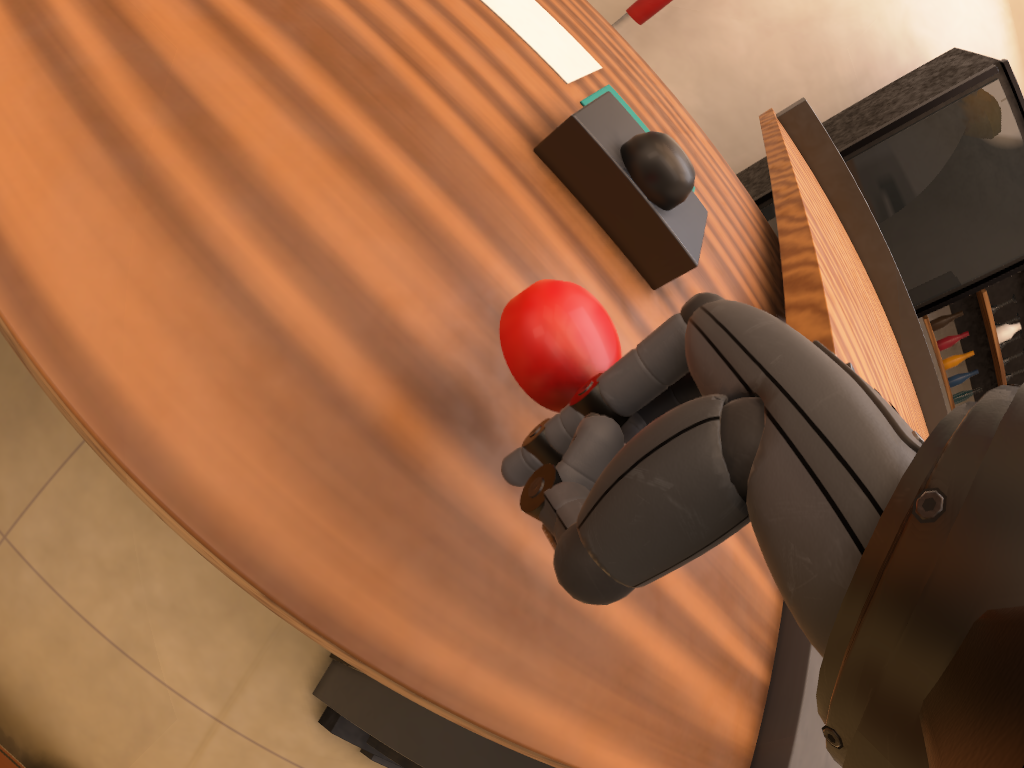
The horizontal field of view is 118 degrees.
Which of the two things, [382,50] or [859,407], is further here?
[382,50]

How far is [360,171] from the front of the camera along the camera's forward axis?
20.4 centimetres

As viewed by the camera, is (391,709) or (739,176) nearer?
(391,709)

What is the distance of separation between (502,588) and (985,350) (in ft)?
11.67

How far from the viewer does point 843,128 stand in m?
1.73

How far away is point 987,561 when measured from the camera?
0.03 metres

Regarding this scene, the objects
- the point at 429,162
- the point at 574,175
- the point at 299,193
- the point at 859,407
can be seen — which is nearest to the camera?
the point at 859,407

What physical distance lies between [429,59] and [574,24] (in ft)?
1.12

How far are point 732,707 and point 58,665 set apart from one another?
0.97 meters

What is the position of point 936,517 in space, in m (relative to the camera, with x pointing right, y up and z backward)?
(0.042, -0.013, -0.035)

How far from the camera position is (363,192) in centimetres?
20.2

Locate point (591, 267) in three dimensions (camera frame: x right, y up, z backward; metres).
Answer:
(0.049, 0.072, -0.296)

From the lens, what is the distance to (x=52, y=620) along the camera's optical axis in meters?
0.51

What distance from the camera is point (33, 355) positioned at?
0.10m

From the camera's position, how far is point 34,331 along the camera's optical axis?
10.0cm

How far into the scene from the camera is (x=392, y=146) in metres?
0.22

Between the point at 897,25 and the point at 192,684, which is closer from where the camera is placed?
the point at 192,684

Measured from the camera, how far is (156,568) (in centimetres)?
67.5

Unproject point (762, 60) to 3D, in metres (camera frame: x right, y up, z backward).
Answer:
(1.405, 1.815, -2.122)

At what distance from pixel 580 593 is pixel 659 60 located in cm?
311.0

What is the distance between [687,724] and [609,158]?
33.9cm

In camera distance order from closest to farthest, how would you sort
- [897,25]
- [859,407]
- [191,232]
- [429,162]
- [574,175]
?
[859,407] < [191,232] < [429,162] < [574,175] < [897,25]

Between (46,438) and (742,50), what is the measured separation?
3273mm
